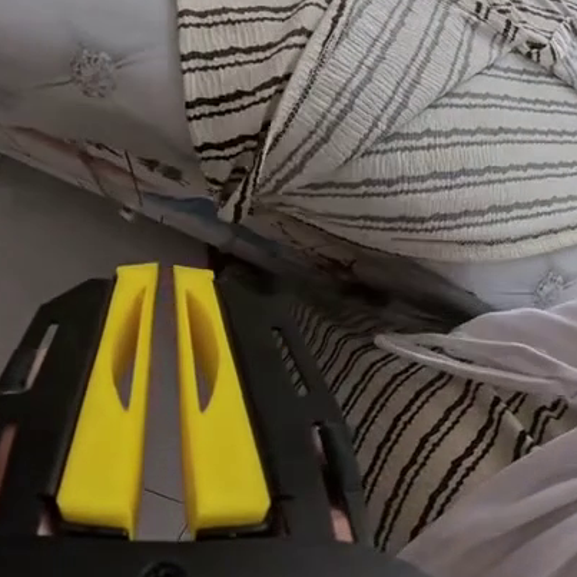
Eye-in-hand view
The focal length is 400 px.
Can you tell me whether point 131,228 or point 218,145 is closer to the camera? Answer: The nearer one is point 218,145.
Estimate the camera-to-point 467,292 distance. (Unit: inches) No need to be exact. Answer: Approximately 13 in.
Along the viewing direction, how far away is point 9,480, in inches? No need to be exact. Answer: About 2 in.
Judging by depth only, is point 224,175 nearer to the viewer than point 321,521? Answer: no
